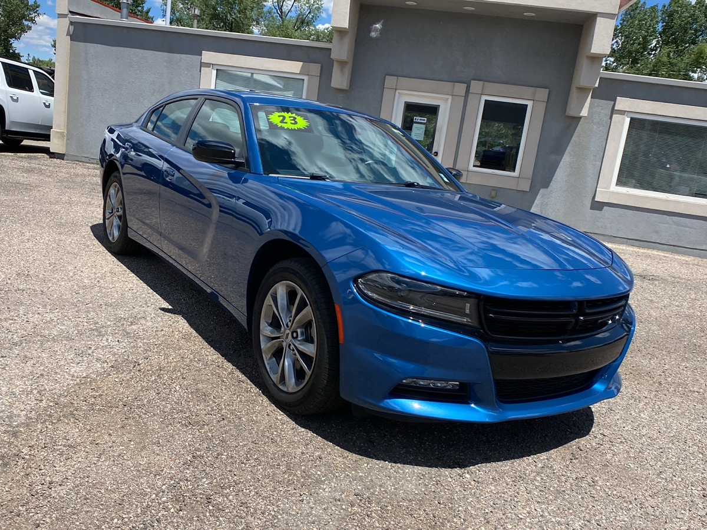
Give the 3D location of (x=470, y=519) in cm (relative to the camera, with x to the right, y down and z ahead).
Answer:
(45, 99, 243)

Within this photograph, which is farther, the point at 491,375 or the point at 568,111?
the point at 568,111

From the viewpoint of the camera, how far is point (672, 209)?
10.8m

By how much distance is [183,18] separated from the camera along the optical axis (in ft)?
203

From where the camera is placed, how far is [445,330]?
2.49 m

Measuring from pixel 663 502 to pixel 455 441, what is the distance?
0.91 meters

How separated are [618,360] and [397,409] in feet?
4.15

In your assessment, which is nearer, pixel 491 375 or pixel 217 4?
pixel 491 375

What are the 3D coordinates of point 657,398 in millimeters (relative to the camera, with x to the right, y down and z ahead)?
(1894, 836, 3927)

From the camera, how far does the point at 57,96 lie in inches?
490

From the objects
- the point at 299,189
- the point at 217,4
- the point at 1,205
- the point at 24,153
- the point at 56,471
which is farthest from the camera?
the point at 217,4

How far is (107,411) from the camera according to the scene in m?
2.84

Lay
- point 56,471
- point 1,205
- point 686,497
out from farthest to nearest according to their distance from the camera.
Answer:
point 1,205 > point 686,497 > point 56,471

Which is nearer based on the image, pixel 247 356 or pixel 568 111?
pixel 247 356

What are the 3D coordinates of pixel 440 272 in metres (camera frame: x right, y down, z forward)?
(0.35, 0.03, 2.50)

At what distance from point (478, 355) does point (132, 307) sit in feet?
8.92

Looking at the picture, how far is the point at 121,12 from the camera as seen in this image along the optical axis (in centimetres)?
1538

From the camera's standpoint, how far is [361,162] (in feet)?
13.0

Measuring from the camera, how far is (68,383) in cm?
306

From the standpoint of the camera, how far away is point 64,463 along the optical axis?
2.41 meters

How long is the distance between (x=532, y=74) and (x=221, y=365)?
9.22m

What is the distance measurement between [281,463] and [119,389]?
1005 mm

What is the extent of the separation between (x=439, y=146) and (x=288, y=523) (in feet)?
31.8
